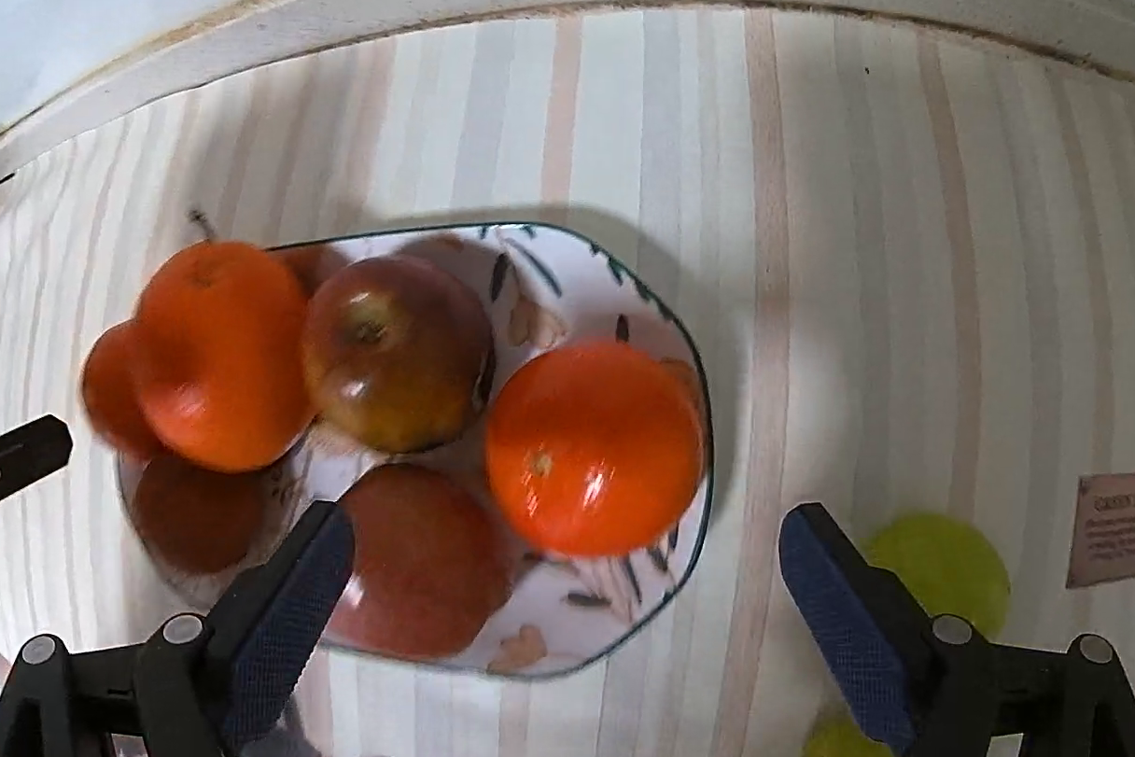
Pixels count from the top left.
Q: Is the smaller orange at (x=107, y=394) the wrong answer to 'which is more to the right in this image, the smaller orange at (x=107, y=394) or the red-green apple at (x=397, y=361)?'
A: yes
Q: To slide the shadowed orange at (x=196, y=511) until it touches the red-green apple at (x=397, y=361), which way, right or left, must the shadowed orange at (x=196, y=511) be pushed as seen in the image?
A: right
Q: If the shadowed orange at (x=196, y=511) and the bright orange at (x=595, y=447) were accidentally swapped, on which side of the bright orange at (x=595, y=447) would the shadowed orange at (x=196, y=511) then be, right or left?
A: right
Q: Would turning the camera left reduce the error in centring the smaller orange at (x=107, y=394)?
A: yes
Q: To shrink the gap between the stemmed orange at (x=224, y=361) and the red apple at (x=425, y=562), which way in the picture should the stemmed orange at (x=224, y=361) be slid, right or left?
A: right
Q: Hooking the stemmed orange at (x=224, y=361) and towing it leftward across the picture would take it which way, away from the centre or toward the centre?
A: away from the centre
